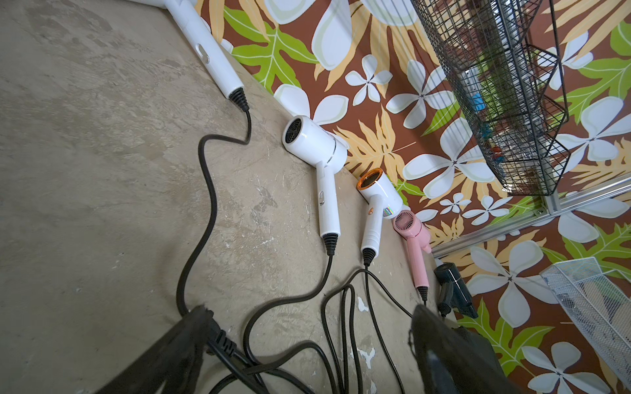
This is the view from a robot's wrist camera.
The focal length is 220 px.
Tell which is farther away: the spot at pixel (x=129, y=159) or the spot at pixel (x=388, y=194).
[1] the spot at pixel (x=388, y=194) [2] the spot at pixel (x=129, y=159)
1
depth of the spot at pixel (x=523, y=258)
[1] 0.720m [2] 0.416m [3] 1.247m [4] 2.160m
1
In three-dimensional space, how far apart are the spot at pixel (x=135, y=168) and the spot at pixel (x=553, y=234)?
[1] 1.056m [2] 1.947m
1
Depth reading at the spot at pixel (x=409, y=88)?
[1] 3.836m [2] 1.933m [3] 0.491m [4] 0.974m
3
Checking: how far is the spot at pixel (x=553, y=234) from my camera right now?
[1] 0.697m [2] 0.353m [3] 1.376m
1
Is the spot at pixel (x=135, y=168) farther from the camera than the spot at pixel (x=326, y=243)?
[1] Yes [2] No
2
